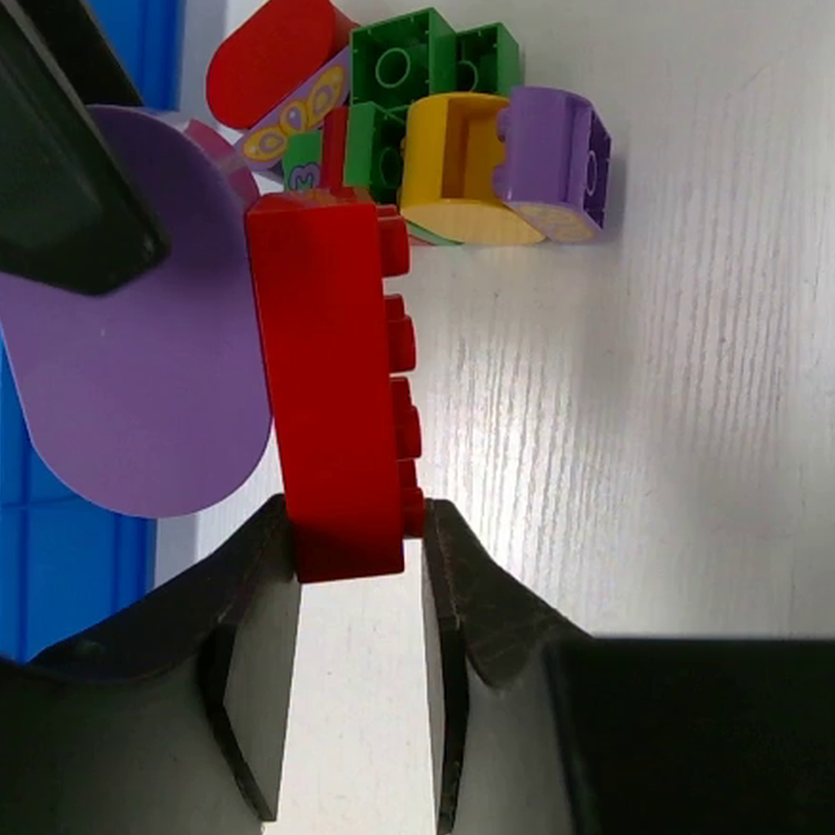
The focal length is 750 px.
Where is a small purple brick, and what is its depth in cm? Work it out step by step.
Location: (549, 178)
Edge pixels: (547, 232), (557, 90)
Apparent span = √((557 − 547)² + (232 − 90)²) = 142 px
Real span ≈ 4.2 cm
Depth = focal length × real span / apparent span = 750 × 4.2 / 142 = 22.2 cm
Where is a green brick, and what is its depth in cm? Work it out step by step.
Location: (401, 54)
Edge pixels: (354, 74), (454, 46)
Apparent span = √((454 − 354)² + (74 − 46)²) = 104 px
Real span ≈ 3.5 cm
Depth = focal length × real span / apparent span = 750 × 3.5 / 104 = 25.2 cm
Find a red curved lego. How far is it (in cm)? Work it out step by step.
Location: (296, 33)
Edge pixels: (212, 110), (328, 3)
Apparent span = √((328 − 212)² + (110 − 3)²) = 158 px
Real span ≈ 6.1 cm
Depth = focal length × real span / apparent span = 750 × 6.1 / 158 = 29.0 cm
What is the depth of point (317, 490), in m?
0.127
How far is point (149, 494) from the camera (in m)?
0.122
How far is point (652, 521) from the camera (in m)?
0.251
